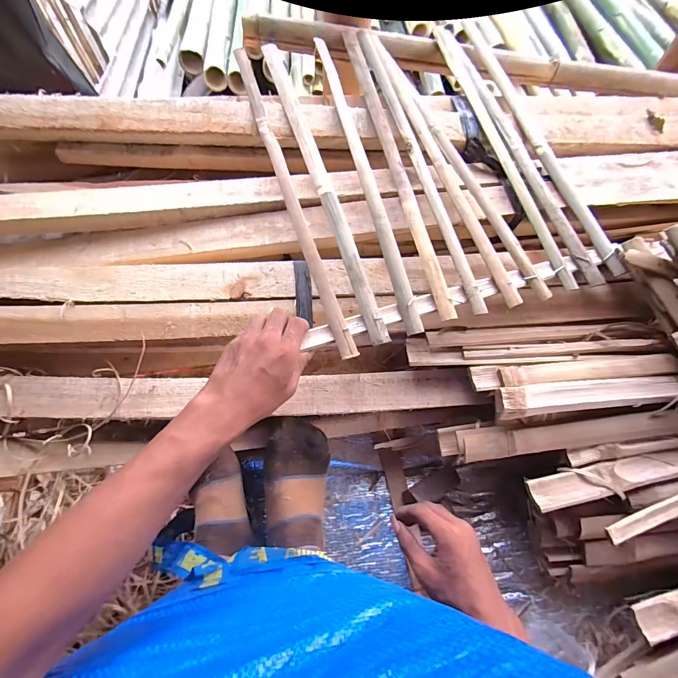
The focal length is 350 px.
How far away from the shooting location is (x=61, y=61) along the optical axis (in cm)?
66.7

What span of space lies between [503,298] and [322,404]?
0.861 feet

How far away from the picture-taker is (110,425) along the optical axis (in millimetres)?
461

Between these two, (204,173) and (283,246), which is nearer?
(283,246)

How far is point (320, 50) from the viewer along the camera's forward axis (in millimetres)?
539

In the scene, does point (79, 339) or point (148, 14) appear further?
point (148, 14)

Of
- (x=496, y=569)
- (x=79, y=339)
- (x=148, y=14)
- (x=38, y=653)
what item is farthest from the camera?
(x=148, y=14)

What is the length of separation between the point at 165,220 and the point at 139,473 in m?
0.34

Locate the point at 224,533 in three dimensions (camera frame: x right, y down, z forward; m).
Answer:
(-0.133, 0.225, 0.411)

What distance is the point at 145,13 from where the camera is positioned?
158.9cm

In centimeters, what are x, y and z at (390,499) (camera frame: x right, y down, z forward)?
(7.4, 23.1, 50.9)

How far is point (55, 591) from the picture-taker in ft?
0.74

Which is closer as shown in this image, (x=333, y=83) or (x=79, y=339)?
(x=79, y=339)

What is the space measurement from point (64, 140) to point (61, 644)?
22.54 inches

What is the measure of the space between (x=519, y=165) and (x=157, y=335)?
0.54m

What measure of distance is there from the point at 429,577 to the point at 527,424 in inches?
8.62

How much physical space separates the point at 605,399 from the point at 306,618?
1.321ft

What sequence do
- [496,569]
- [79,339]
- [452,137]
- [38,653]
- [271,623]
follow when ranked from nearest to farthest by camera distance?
[38,653] < [271,623] < [79,339] < [496,569] < [452,137]

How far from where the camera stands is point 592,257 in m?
0.48

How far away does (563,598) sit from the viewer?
45.9 cm

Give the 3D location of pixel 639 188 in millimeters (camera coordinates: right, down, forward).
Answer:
(436, -219, 515)

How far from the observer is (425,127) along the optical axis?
1.668 ft

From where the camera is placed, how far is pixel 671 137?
1.831 feet
